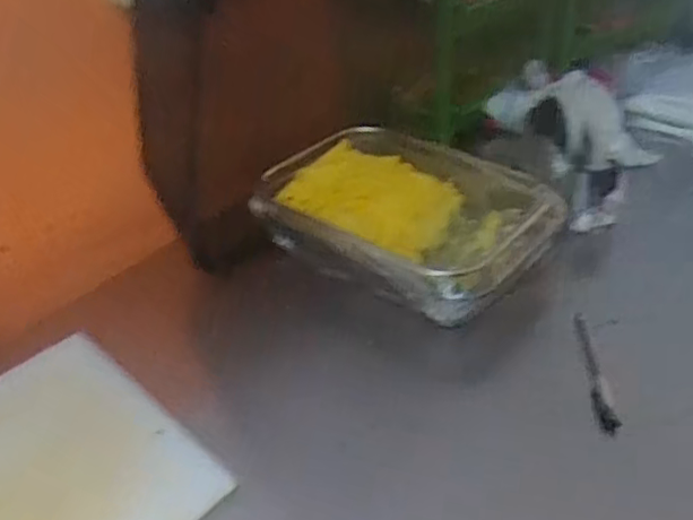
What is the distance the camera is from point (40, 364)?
1.874 ft

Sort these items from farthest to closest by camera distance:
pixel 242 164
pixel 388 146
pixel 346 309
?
pixel 242 164 > pixel 388 146 > pixel 346 309

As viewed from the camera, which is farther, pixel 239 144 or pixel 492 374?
pixel 239 144

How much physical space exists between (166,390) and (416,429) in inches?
11.36

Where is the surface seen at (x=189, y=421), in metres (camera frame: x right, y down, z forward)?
(-0.183, 0.187, 0.783)

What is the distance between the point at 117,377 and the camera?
1.915 feet

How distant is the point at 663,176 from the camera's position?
35.07 inches

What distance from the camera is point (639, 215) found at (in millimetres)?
823

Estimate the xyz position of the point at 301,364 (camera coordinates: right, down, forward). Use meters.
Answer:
(-0.051, 0.119, 0.767)

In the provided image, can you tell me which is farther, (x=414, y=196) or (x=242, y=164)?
(x=242, y=164)

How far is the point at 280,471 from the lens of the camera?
0.796m

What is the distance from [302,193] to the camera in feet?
2.478

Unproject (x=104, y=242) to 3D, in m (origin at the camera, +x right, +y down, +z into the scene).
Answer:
(-0.276, -0.020, 0.768)

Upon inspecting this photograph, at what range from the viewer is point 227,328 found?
75.6 cm

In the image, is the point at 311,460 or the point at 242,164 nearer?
the point at 311,460

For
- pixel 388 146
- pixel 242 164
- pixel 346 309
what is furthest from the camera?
pixel 242 164

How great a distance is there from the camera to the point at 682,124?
3.097 feet

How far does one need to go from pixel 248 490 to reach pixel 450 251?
1.209 feet

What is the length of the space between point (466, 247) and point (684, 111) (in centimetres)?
46.7

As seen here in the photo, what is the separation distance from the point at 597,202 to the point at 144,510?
1.909ft

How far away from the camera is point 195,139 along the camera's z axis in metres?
0.907

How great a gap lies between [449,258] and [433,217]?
2.04 inches

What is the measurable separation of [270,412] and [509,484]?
0.928 feet
